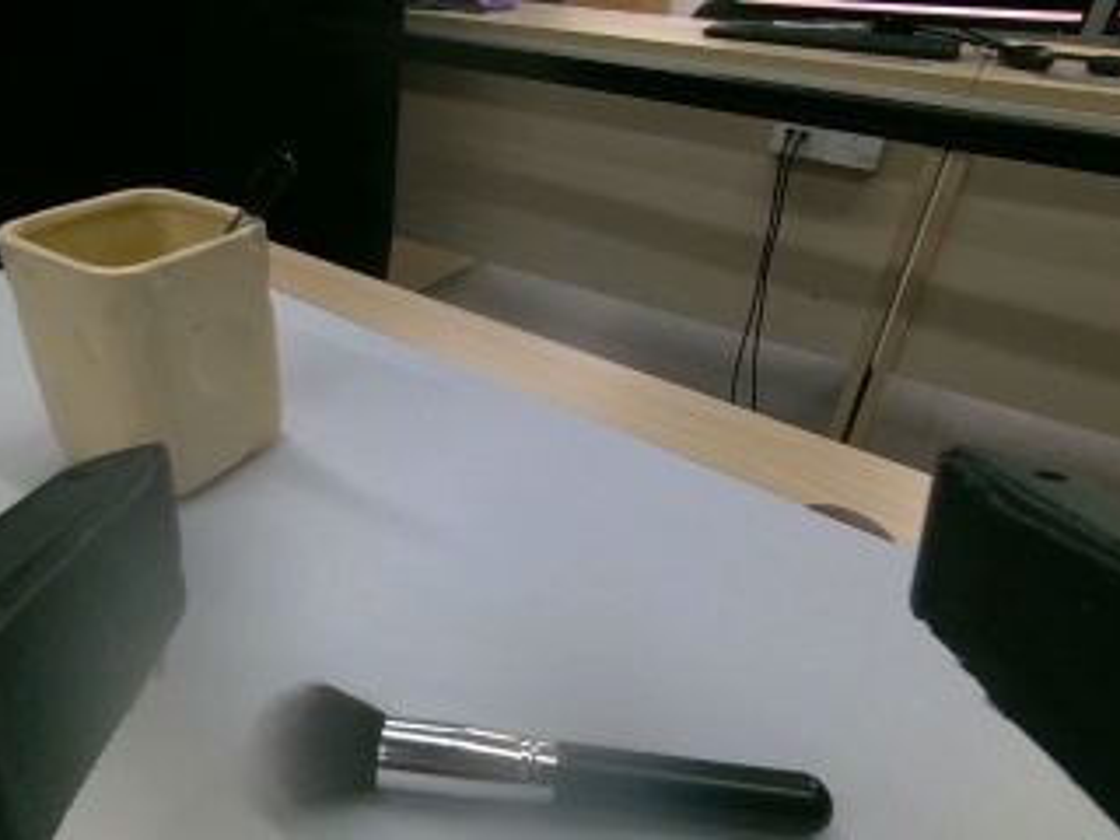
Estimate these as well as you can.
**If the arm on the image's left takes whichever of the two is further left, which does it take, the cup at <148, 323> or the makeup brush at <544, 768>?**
the cup

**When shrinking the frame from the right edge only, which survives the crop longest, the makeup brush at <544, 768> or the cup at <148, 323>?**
the cup

